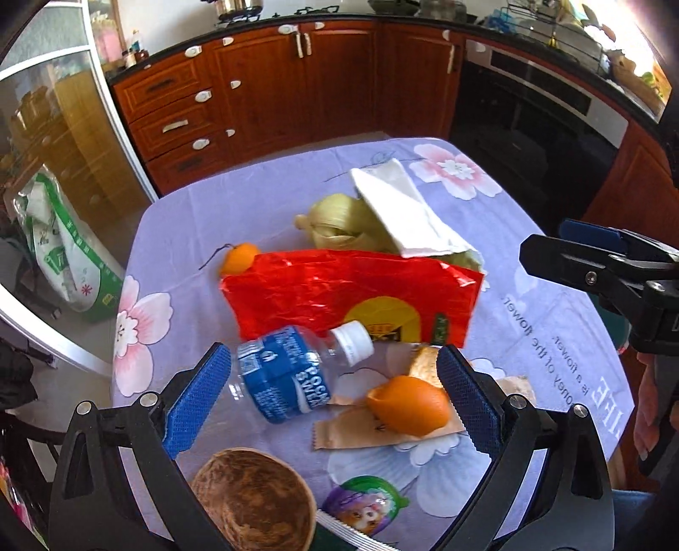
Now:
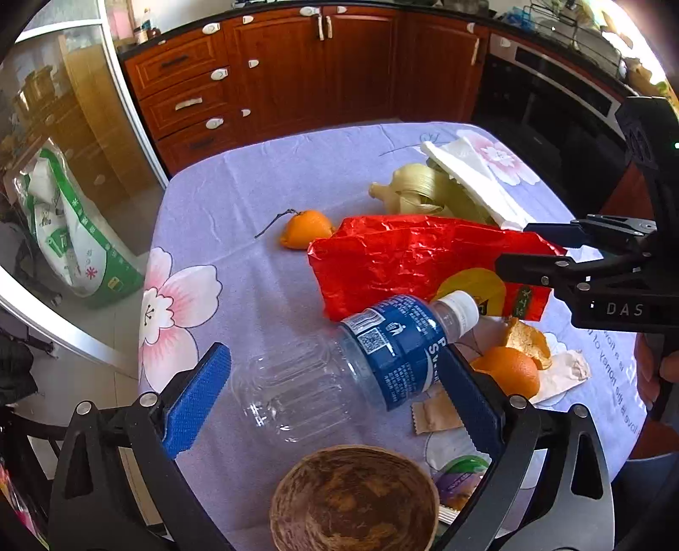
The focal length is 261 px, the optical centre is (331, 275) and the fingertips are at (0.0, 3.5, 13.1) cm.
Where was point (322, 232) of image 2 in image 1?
[246, 265]
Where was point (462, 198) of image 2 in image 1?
[379, 226]
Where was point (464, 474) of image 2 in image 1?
[357, 493]
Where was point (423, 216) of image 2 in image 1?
[324, 250]
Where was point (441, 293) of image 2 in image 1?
[345, 322]
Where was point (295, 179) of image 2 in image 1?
[243, 210]
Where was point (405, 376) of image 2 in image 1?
[275, 396]
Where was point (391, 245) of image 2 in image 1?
[288, 279]
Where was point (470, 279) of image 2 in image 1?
[377, 307]
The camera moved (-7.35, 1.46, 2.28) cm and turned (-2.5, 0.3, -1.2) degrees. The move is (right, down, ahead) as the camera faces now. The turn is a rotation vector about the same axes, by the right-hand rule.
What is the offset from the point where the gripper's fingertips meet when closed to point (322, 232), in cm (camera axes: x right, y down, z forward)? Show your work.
In image 1: (246, 265)
Lens distortion: small
Corrected for the turn = (246, 265) rotated by (2.5, -0.3, 1.2) degrees = (245, 252)
Shift in x = 245 − 322 = -77 px
Pixels from centre = 245 − 331 = -86 px
Depth = (focal length × move right − pixels from centre × move ahead) / shift = (261 × (-7.35) − (-86) × 2.28) / (-77) = (-1918.35 − (-196.08)) / (-77) = -1722.27 / (-77) = 22.4 cm
Right of the camera = (x − centre x) × depth / focal length = (322 − 331) × 22.4 / 261 = -0.8 cm
Down from the camera = (y − centre y) × depth / focal length = (232 − 275) × 22.4 / 261 = -3.7 cm
Offset = (right, down, depth) − fingertips = (-0.8, -3.7, 22.4) − (0.0, 3.5, 13.1) = (-0.8, -7.2, 9.3) cm
If I closed now, would that point be between the fingertips? no
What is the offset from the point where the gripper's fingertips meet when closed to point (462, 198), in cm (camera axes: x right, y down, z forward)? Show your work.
In image 1: (379, 226)
Lens distortion: too large to triangulate
Depth by eye ≈ 19.7 cm
Right of the camera ≈ 11.2 cm
Down from the camera ≈ -6.6 cm
Offset = (right, down, depth) − fingertips = (11.2, -6.6, 19.7) − (0.0, 3.5, 13.1) = (11.2, -10.1, 6.6) cm
If I closed now, would that point be between the fingertips? no
